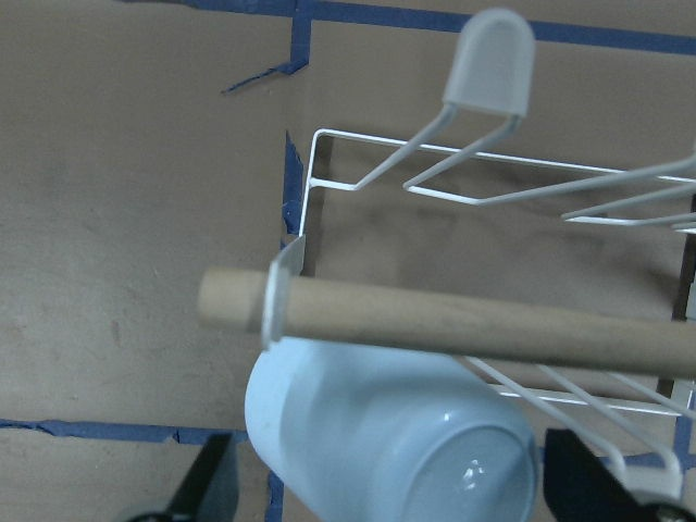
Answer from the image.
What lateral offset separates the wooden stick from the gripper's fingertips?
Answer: left: 1.6cm
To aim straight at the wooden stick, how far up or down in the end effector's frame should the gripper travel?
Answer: up: 5.4cm
